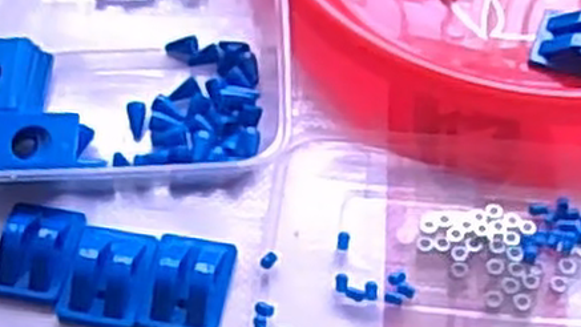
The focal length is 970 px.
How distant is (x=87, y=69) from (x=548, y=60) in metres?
0.22

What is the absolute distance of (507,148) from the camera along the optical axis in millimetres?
444

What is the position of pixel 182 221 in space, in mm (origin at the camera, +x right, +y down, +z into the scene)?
(-48, 26, 429)

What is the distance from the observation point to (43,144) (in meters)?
0.42

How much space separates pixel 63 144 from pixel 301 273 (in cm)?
11.9

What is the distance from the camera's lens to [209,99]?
0.46 metres

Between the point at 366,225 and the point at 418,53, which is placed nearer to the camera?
the point at 366,225

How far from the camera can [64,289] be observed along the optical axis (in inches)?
15.78

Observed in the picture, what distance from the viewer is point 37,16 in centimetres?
50.1

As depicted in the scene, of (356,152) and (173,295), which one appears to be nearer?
(173,295)

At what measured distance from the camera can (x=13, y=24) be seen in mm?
497

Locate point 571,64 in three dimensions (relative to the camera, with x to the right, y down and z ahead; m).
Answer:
(0.132, -0.046, 0.462)

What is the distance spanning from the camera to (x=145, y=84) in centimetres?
47.0

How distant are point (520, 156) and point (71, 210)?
20.3 cm

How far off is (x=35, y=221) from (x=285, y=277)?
0.11 metres

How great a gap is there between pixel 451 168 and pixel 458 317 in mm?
73

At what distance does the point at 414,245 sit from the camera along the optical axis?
0.41 meters

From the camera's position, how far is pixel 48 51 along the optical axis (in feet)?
1.59

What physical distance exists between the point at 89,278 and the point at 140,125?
0.278 ft

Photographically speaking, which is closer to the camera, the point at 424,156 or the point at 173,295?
the point at 173,295

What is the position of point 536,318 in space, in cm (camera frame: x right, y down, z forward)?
(10.0, 6.3, 39.6)
